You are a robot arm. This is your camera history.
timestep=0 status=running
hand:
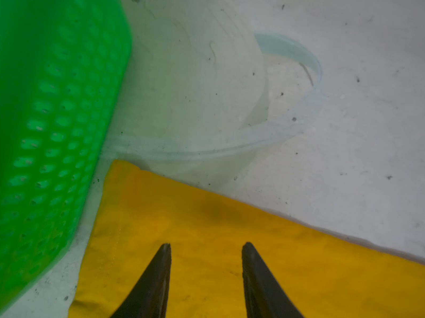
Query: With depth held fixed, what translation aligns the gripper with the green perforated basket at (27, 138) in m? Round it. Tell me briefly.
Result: Go 0.07 m to the left and 0.06 m up.
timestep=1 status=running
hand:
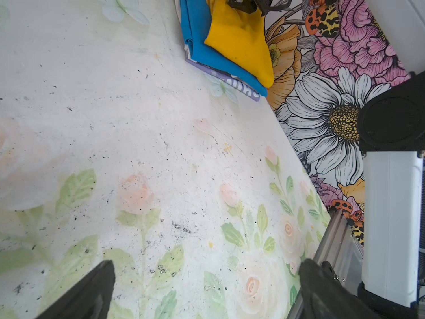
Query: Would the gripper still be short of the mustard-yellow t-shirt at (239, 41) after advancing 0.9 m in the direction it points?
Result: no
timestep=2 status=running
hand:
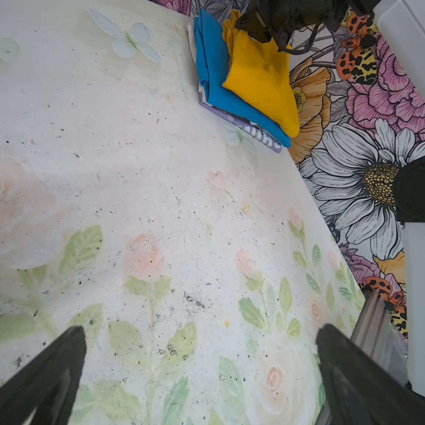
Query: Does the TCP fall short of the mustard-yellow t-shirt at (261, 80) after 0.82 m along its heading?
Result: no
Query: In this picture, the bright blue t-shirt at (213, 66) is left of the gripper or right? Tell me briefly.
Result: The answer is right.
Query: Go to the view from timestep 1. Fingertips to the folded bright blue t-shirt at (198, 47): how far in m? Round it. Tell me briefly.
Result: The folded bright blue t-shirt at (198, 47) is 0.39 m away.
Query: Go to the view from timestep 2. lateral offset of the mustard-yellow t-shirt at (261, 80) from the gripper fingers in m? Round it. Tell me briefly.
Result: About 0.11 m to the right, I think.
